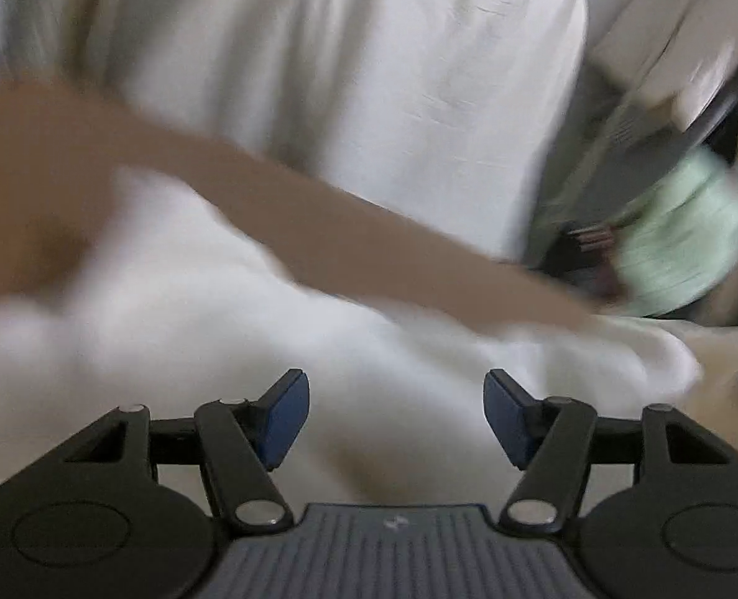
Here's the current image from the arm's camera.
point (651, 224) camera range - 113.3 centimetres
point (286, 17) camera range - 73.0 centimetres
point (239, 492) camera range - 6.8 centimetres
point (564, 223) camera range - 110.8 centimetres
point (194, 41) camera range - 78.4 centimetres
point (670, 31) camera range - 78.4 centimetres
